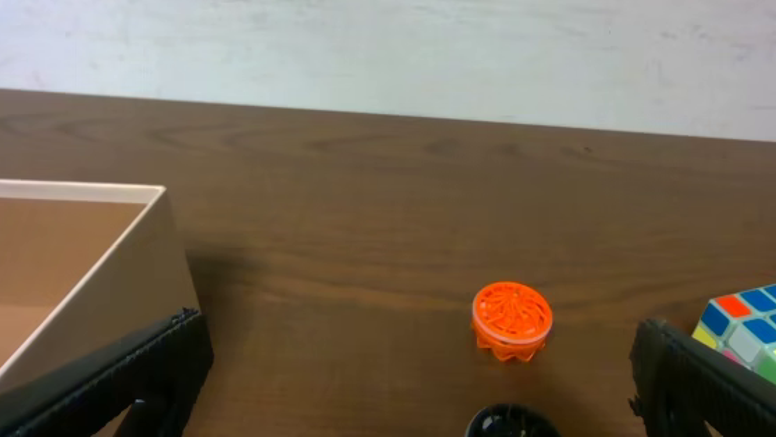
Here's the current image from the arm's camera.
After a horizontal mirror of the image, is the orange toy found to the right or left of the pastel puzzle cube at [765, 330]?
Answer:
right
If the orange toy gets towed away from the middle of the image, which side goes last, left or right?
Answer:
left
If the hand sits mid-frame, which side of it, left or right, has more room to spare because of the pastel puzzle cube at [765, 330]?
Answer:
left
